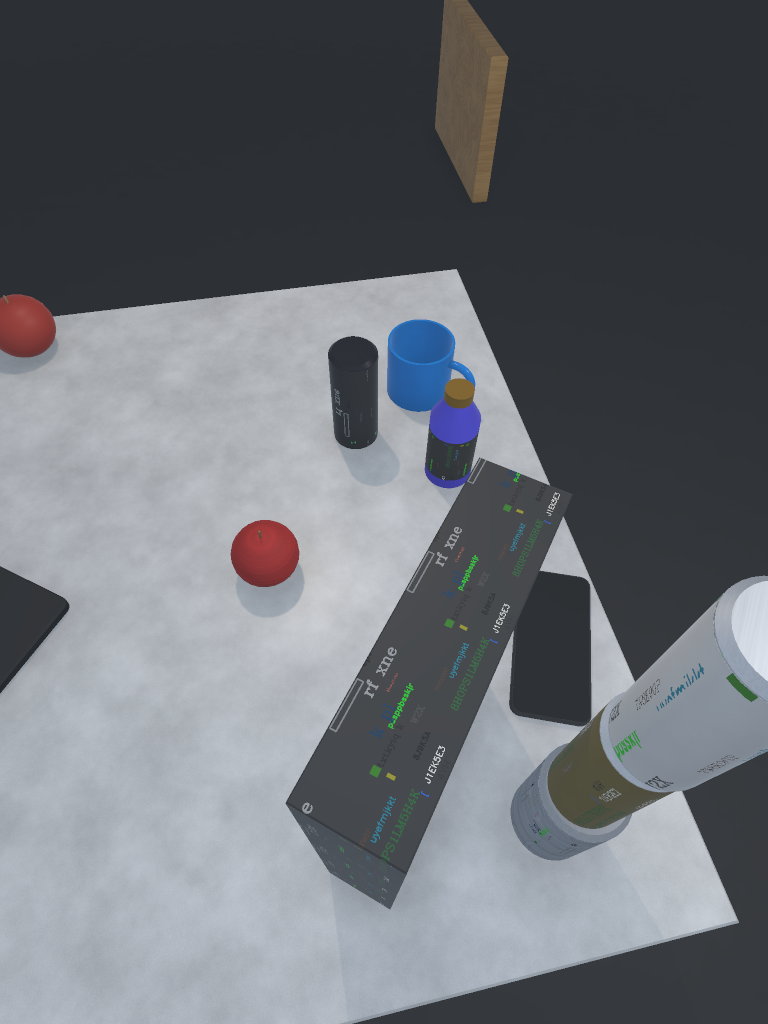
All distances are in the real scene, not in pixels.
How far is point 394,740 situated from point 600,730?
12.9cm

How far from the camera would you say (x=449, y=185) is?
2317mm

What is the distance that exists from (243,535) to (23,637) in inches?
9.15

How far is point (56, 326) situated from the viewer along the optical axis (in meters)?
0.89

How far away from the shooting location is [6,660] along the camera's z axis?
1.991ft

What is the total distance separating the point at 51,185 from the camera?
2.29 metres

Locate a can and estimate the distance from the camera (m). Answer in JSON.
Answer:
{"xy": [700, 697], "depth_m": 0.243}

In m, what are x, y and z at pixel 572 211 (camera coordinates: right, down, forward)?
(0.657, -1.047, 2.233)

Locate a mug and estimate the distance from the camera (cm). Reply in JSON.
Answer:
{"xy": [421, 378], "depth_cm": 75.9}

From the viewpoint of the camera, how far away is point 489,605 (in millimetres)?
314

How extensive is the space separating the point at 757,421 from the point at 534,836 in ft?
5.13

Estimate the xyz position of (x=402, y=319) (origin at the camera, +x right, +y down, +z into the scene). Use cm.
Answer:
(2.6, -27.2, 90.5)

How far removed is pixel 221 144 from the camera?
245.9cm

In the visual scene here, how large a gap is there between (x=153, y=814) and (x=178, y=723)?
77 millimetres

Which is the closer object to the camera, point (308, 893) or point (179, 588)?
point (308, 893)

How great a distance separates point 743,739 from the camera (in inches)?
9.49

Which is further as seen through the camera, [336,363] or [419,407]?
[419,407]

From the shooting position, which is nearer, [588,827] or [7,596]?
[588,827]

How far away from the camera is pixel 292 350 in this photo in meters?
0.87
